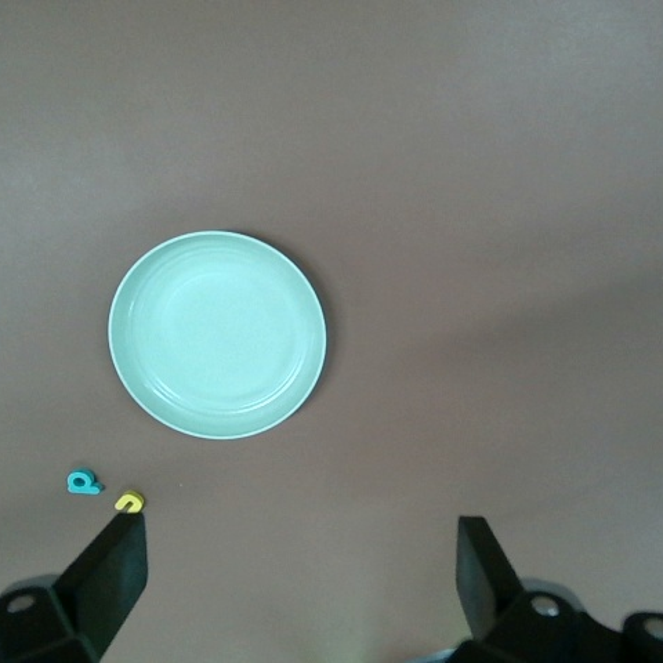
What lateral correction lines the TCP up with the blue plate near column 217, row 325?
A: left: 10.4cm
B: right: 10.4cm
A
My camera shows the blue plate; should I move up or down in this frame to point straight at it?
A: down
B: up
B
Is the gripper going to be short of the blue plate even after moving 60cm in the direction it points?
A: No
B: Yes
A
